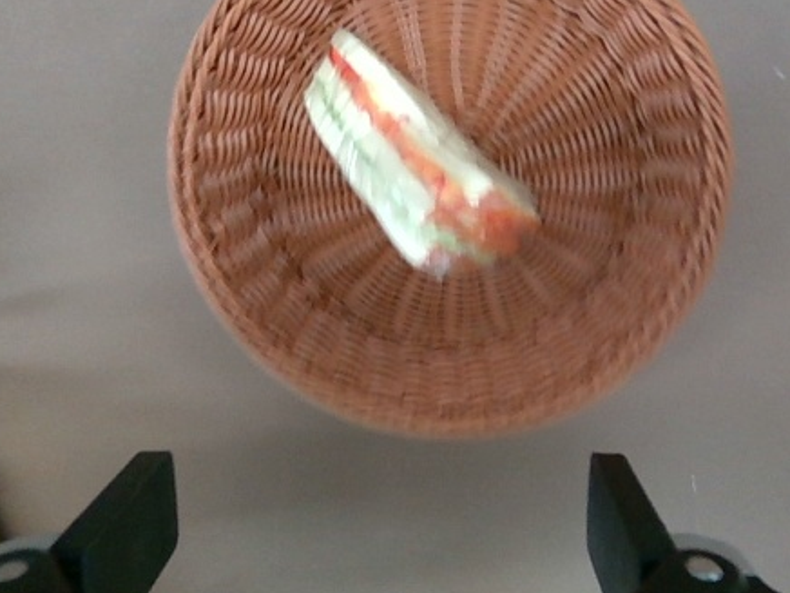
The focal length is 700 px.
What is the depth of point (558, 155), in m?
0.40
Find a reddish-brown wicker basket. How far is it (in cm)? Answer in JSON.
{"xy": [533, 24], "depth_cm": 37.9}
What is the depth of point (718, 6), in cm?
38.6
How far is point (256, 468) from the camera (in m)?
0.49
